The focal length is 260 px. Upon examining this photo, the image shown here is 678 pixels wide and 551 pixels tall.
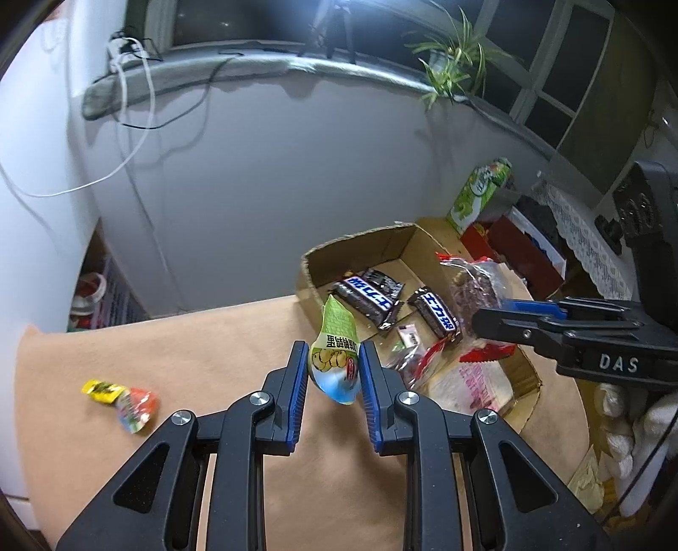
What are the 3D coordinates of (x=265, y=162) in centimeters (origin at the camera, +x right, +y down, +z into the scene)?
(-15.4, -26.8, 53.2)

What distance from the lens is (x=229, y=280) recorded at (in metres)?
0.814

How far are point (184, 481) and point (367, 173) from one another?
0.705 meters

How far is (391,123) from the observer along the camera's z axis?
1.764 feet

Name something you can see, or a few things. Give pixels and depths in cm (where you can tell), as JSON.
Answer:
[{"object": "green snack packet", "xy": [334, 352], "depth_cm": 10.5}, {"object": "red-green candy", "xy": [135, 409], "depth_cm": 15.5}, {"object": "yellow candy", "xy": [101, 389]}, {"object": "cardboard box", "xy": [309, 271]}, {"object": "green carton", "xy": [479, 195], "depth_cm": 74.8}]

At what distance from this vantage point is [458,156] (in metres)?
0.677

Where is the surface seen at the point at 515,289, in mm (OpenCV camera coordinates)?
(316, 13, 375)

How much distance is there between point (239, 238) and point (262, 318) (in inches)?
19.48

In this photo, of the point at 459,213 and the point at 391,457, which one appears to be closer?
the point at 391,457

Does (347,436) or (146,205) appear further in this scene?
(146,205)

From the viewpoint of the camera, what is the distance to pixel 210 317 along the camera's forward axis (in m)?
0.245

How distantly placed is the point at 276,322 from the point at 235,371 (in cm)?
6.6

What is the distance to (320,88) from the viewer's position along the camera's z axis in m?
0.425

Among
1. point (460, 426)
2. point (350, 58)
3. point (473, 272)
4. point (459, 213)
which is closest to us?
point (460, 426)

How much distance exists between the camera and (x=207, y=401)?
0.195 metres

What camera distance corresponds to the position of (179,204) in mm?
528

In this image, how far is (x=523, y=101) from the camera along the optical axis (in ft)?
3.987

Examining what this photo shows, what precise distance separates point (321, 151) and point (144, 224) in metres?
0.480
